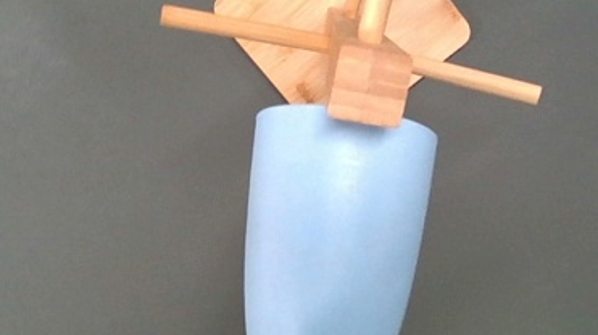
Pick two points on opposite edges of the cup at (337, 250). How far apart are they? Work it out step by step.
Physical span ≈ 6.9 cm
Edges: (246, 239), (416, 261)
Span in the image = √((416 − 246)² + (261 − 239)²) = 171 px
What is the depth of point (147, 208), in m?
0.579
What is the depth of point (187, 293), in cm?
60.1
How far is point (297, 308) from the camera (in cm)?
23.4
